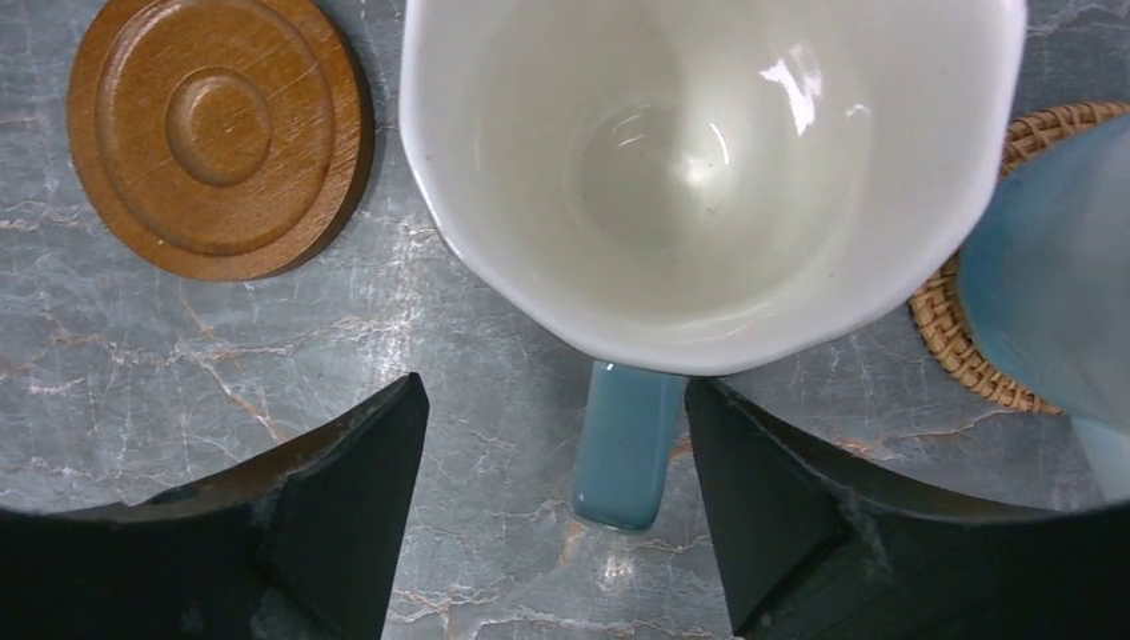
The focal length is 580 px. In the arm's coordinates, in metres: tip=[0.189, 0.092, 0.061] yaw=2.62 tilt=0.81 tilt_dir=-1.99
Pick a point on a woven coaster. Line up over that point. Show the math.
Woven coaster: pixel (1037, 130)
Spot straight below the gripper: (574, 357)
Gap right in the picture ≈ 0.144 m
Gap up in the picture ≈ 0.072 m
Picture right, in the arm's axes = (cos(yaw), sin(yaw)) = (cos(2.62), sin(2.62)) = (-0.867, 0.498)
Picture up, in the arm's axes = (-sin(yaw), cos(yaw)) = (-0.498, -0.867)
Move = gap right · picture right + gap up · picture up = 0.144 · (-0.867, 0.498) + 0.072 · (-0.498, -0.867) = (-0.161, 0.009) m
Target = tip + move = (0.189, 0.092) + (-0.161, 0.009) = (0.028, 0.101) m
Length of the move = √((-0.161)² + 0.009²) = 0.161 m
Lined up before the move (within 0.02 m)? 0.161 ≥ 0.02, so no
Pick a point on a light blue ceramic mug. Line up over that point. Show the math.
Light blue ceramic mug: pixel (704, 174)
Spot straight below the gripper: (574, 357)
Gap right in the picture ≈ 0.043 m
Gap up in the picture ≈ 0.060 m
Picture right, in the arm's axes = (cos(yaw), sin(yaw)) = (cos(2.62), sin(2.62)) = (-0.867, 0.498)
Picture up, in the arm's axes = (-sin(yaw), cos(yaw)) = (-0.498, -0.867)
Move = gap right · picture right + gap up · picture up = 0.043 · (-0.867, 0.498) + 0.060 · (-0.498, -0.867) = (-0.067, -0.031) m
Target = tip + move = (0.189, 0.092) + (-0.067, -0.031) = (0.122, 0.061) m
Length of the move = √((-0.067)² + (-0.031)²) = 0.074 m
Lined up before the move (within 0.02 m)? 0.074 ≥ 0.02, so no
